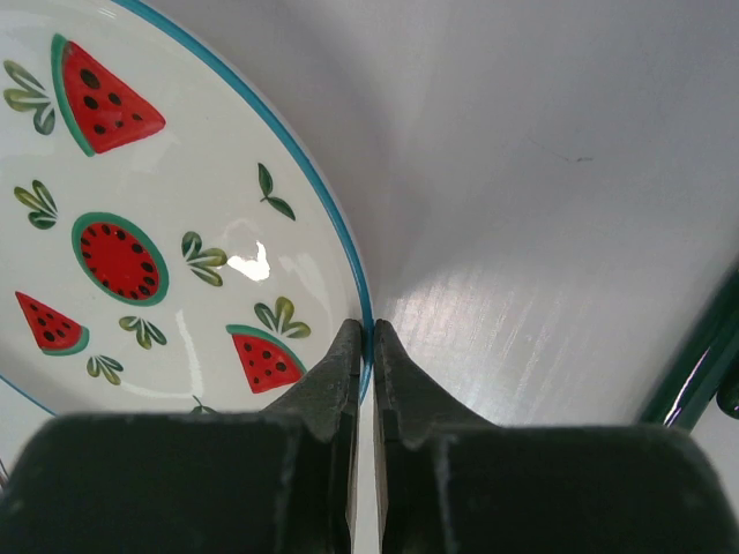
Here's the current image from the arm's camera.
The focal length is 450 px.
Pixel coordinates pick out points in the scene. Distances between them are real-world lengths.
The spot at (270,354) and the spot at (411,411) are 4.4 in apart.
Depth comparison of the spot at (270,354) and the spot at (649,32): the farther is the spot at (270,354).
From the viewpoint of this photo, the spot at (157,182) is 5.7 in away.
The spot at (261,449) appears at a camera distance of 1.3 in.
In this image, the depth of the spot at (411,411) is roughly 3.0 in.
A string stretched from the spot at (62,392) to the spot at (157,182) would measure 5.7 in.
The camera is separated from the spot at (625,390) by 6.1 in.
Along the camera's viewing axis, the spot at (62,392) is 8.8 in out.
